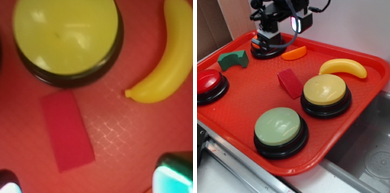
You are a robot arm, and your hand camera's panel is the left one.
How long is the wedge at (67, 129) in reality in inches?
The length of the wedge at (67, 129) is about 2.6 inches.
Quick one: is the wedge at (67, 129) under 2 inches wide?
yep
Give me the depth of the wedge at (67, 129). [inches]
The camera is separated from the wedge at (67, 129) by 5.8 inches.
